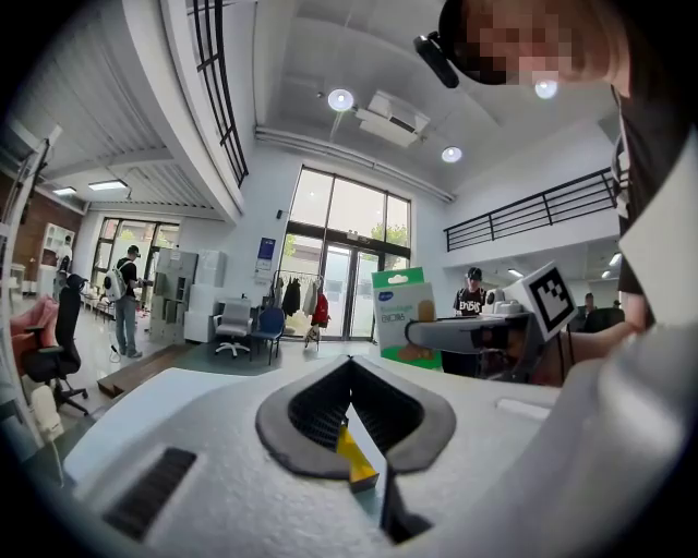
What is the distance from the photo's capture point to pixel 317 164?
13.298ft

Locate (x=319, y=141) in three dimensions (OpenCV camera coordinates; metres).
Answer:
(-0.791, -3.540, 3.534)

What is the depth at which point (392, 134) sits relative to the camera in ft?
11.586

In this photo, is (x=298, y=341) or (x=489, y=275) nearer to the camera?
(x=298, y=341)

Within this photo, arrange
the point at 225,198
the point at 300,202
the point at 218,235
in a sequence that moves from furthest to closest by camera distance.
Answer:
the point at 300,202 → the point at 218,235 → the point at 225,198

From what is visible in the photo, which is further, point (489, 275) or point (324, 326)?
point (489, 275)

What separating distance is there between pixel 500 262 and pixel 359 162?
487.3 centimetres

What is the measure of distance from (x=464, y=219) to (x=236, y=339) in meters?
6.906

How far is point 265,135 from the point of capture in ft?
10.576

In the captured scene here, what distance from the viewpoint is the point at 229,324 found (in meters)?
2.443

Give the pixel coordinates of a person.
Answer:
[128, 301]

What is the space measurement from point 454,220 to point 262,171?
6.006 meters

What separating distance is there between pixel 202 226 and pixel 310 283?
112.15 inches

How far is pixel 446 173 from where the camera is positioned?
501.6cm

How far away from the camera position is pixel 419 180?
4546 mm

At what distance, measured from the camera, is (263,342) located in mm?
3080

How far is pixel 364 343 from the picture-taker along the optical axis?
3.975 meters

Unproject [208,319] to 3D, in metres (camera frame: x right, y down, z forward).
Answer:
(-2.580, 0.790, 2.438)
